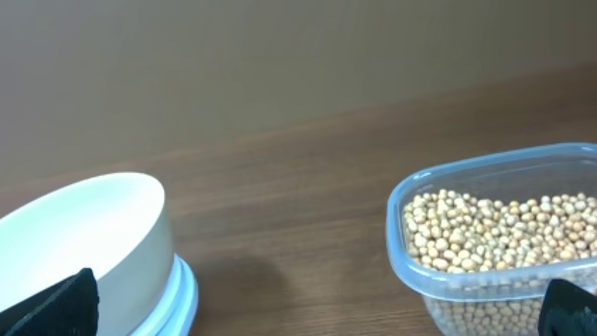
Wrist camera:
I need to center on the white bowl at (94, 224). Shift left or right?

left

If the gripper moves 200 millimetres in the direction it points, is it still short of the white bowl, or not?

yep

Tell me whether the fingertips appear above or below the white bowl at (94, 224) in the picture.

below

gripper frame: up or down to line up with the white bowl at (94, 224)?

down

